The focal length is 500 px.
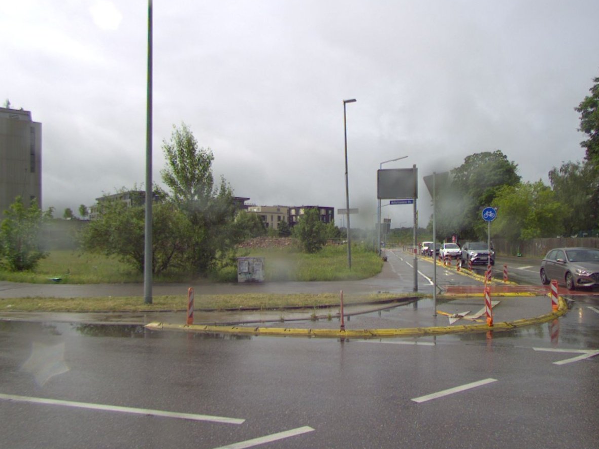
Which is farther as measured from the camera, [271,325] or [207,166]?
[207,166]

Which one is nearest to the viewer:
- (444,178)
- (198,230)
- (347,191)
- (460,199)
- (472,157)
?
(444,178)

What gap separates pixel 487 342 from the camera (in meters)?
22.3

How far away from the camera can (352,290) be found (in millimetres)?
17839

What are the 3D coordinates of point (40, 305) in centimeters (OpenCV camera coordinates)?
(-651, 195, 1250)

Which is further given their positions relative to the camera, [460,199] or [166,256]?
[460,199]

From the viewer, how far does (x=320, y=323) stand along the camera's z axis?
34.7ft

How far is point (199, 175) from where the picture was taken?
2142 cm

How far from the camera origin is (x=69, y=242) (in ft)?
67.3

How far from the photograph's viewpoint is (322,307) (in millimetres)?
12644

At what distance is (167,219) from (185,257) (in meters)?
1.89

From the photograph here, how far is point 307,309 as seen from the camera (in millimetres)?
12438

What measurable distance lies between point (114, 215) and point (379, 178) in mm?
10459

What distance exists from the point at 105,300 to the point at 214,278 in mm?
6599

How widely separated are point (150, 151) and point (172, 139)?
7722 mm

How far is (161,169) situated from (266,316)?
39.4 feet

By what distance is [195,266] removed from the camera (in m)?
21.4

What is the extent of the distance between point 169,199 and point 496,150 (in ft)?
225

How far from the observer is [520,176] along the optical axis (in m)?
67.1

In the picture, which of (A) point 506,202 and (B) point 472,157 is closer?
(A) point 506,202

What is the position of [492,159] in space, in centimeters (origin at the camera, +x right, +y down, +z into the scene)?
(2942, -952, 7759)

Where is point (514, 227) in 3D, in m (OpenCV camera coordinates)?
(24.68, 0.30, 58.22)

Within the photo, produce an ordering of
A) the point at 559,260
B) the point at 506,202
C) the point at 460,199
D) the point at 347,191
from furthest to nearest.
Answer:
the point at 460,199 → the point at 506,202 → the point at 347,191 → the point at 559,260
